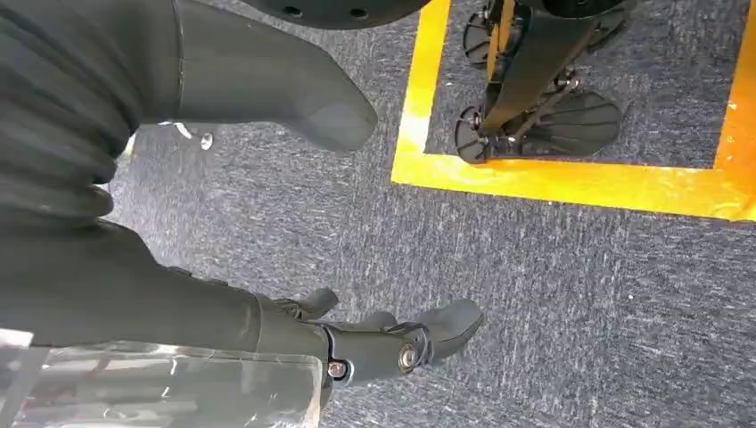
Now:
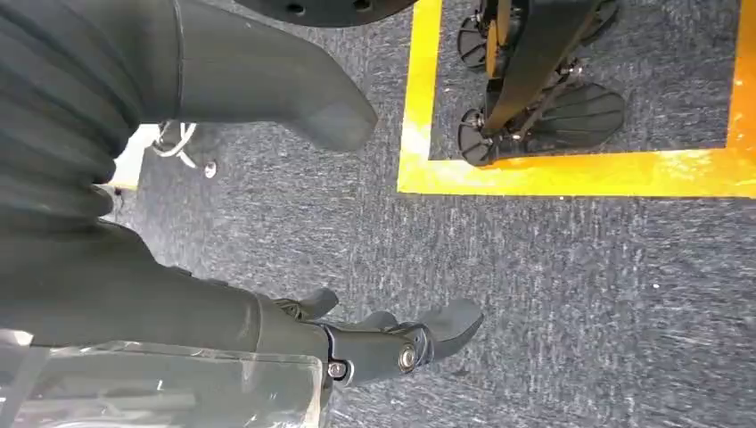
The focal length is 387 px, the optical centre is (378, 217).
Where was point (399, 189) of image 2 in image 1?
[393, 179]
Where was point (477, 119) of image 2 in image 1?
[475, 117]
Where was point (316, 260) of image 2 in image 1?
[306, 242]
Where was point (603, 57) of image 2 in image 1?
[605, 66]
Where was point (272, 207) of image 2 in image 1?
[266, 185]
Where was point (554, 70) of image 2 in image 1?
[552, 80]
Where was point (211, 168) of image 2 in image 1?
[208, 139]
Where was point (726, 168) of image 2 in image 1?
[710, 189]
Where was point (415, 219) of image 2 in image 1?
[406, 210]
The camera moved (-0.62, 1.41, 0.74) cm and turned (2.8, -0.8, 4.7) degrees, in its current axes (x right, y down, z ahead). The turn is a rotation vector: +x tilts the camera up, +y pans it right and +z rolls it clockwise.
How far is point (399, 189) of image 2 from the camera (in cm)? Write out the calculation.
Match in image 1: (393, 179)
Lens distortion: small
With the camera's turn undone = (393, 179) rotated by (-2.8, 0.8, -4.7) degrees = (396, 197)
Parallax in y = 197 - 189 = 8 px, too small to triangulate
Estimated depth ~ 75.0 cm
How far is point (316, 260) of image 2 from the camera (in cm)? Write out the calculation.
Match in image 1: (306, 242)
Lens distortion: small
With the camera's turn undone = (306, 242) rotated by (-2.8, 0.8, -4.7) degrees = (314, 267)
Parallax in y = 267 - 260 = 7 px, too small to triangulate
Estimated depth ~ 85.4 cm
